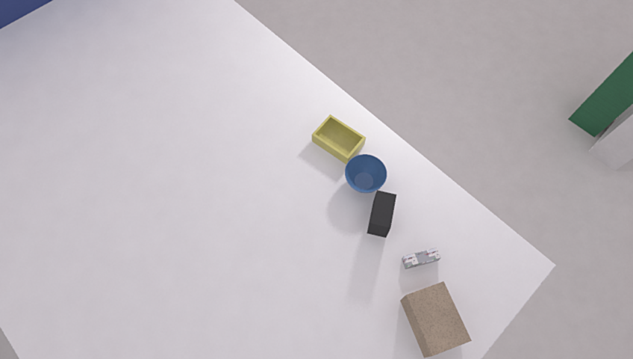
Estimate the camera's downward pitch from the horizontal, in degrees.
64
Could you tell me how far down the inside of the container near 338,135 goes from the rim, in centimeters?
3
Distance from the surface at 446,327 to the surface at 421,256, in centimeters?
15
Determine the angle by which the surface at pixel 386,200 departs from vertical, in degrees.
90
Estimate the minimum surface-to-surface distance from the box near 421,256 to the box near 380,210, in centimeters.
5
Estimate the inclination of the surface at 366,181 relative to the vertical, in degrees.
90
